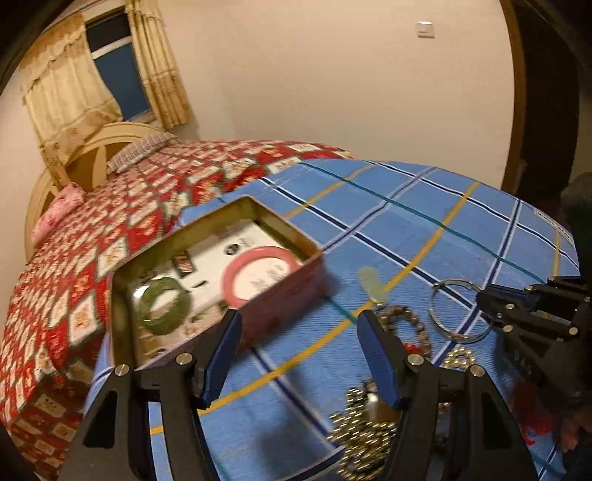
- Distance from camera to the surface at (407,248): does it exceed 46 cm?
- No.
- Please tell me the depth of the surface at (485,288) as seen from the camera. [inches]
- Around 6.1 in.
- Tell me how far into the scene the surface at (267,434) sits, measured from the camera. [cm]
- Somewhere near 11.8 cm.
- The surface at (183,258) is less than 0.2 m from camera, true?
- No.
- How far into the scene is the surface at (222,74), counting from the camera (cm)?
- Looks like 165.2 cm.
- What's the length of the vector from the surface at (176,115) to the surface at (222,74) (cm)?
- roughly 63.1 cm
